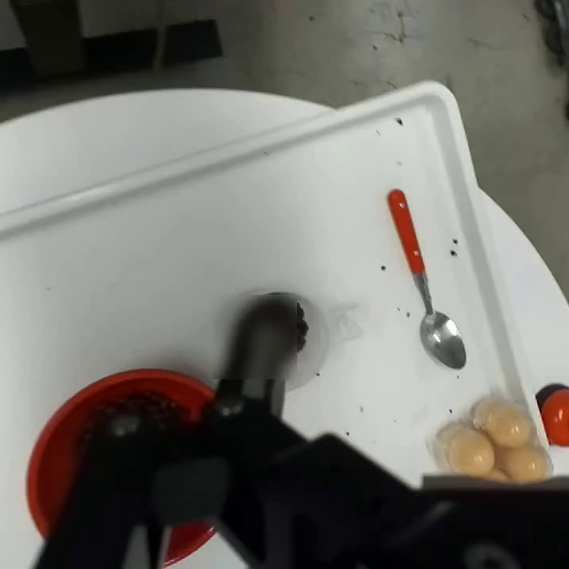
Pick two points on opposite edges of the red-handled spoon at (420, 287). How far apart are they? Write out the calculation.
Real size ~ 17.7 cm
Endpoints: (389, 209), (453, 368)
Apparent size = sqrt((453 - 389)**2 + (368 - 209)**2) = 171 px
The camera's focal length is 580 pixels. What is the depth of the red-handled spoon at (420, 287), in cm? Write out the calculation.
Distance from the camera = focal length * real size / apparent size = 580 * 17.7 / 171 = 60.0 cm
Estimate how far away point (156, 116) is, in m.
0.495
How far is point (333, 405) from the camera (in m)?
0.563
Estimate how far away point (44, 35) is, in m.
0.907
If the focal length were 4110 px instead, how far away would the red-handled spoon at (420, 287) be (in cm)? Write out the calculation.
Distance from the camera = focal length * real size / apparent size = 4110 * 17.7 / 171 = 425.4 cm
